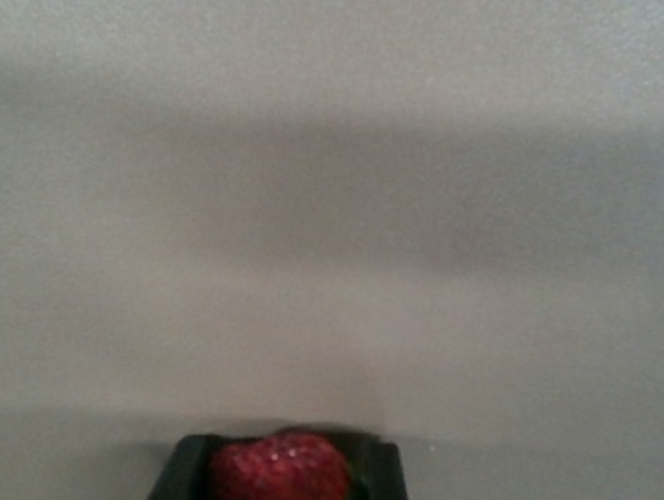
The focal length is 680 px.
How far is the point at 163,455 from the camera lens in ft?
0.501

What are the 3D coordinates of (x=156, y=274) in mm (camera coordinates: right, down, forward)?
(-36, 5, 141)

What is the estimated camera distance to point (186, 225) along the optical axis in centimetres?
13.9

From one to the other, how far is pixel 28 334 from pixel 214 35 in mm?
74

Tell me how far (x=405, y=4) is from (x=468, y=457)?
0.099 metres

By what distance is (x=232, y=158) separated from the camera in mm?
135

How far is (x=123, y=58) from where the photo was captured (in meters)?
0.129

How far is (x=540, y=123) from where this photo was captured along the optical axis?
0.135 metres

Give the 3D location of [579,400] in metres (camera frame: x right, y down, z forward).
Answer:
(0.056, 0.034, 0.153)

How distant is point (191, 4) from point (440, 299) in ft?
0.254

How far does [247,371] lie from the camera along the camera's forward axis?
148 mm

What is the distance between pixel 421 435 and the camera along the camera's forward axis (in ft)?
0.503

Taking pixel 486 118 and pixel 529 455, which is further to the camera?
pixel 529 455

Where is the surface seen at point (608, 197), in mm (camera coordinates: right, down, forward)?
(58, -11, 140)

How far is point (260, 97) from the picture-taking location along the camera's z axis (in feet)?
0.433

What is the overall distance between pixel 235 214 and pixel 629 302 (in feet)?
0.285

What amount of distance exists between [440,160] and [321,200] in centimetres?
2.5

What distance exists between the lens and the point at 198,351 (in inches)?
5.76
